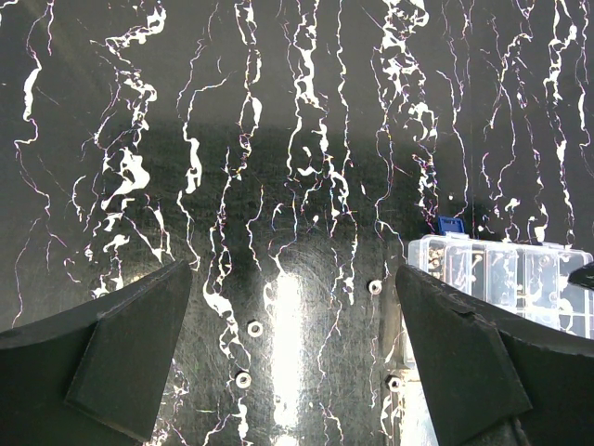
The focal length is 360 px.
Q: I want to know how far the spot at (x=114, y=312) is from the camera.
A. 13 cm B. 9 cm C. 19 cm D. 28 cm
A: B.
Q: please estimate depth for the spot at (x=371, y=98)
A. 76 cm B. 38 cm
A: B.
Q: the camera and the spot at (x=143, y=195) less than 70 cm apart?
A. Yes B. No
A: A.
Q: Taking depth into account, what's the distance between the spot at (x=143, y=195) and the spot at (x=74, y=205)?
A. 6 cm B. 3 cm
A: A.
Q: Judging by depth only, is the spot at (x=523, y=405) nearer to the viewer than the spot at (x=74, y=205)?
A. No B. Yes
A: B.
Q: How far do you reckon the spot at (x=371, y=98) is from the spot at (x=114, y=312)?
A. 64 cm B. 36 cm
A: B.
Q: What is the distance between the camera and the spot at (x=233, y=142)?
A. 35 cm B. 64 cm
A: A.
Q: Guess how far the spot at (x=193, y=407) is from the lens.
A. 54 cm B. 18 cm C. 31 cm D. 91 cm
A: C.
